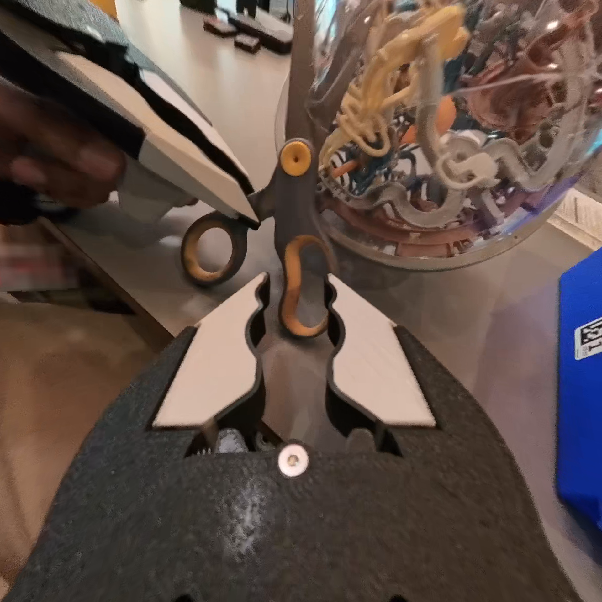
**How far into the scene is the surface at (372, 343), counting from the camera (mm)?**
87mm

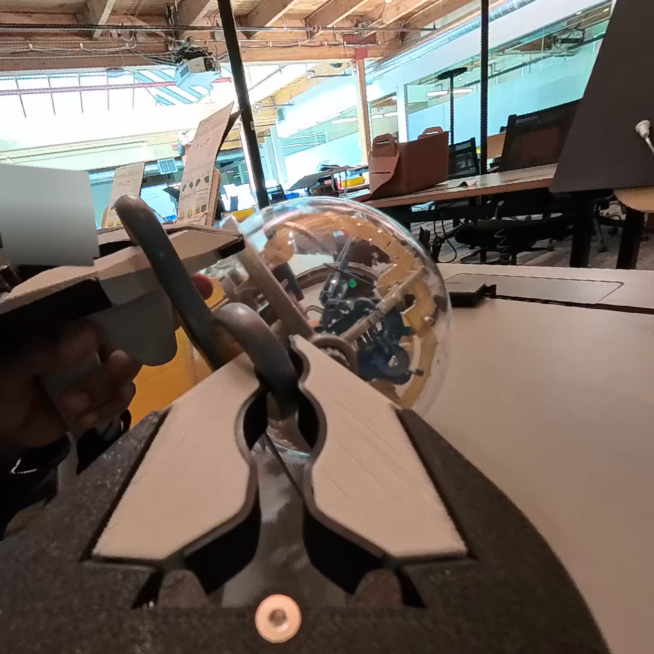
**How far into the scene is the surface at (649, 237), counting from the camera (mm)?**
3462mm

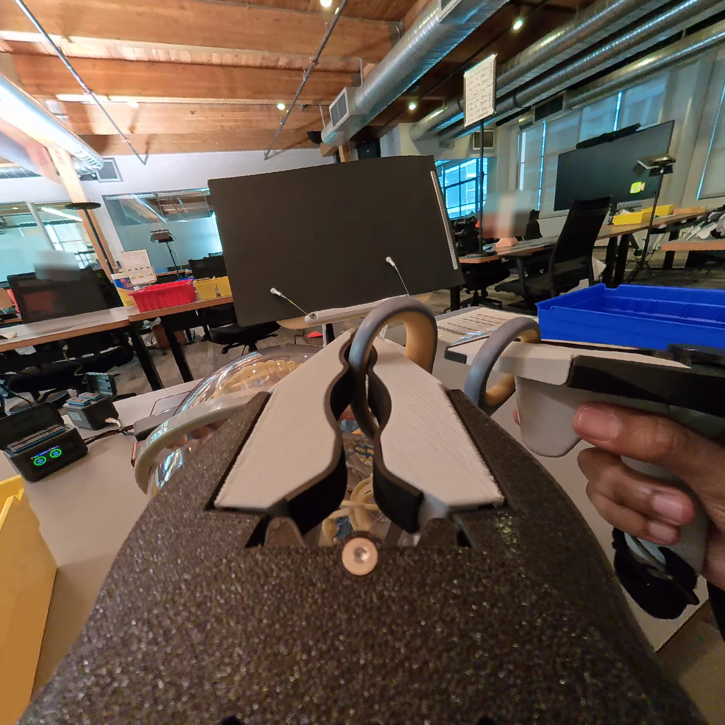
**How far into the scene is the surface at (523, 385), counting from the camera (mm)?**
162mm

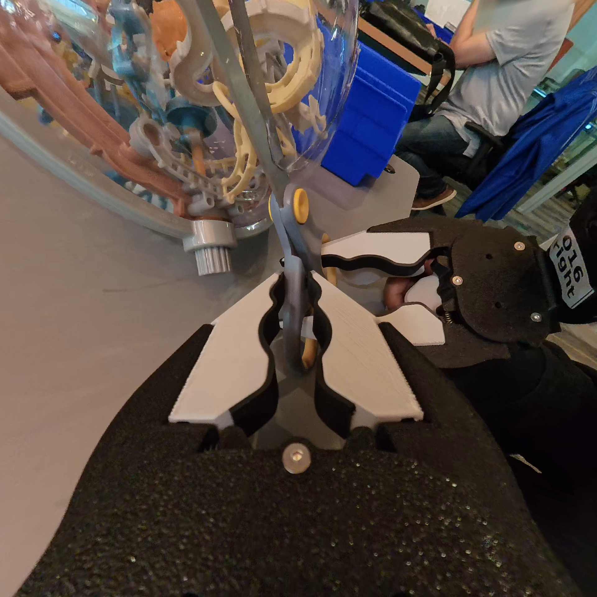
**How far into the scene is the surface at (473, 67), counting from the camera (mm)?**
1294mm

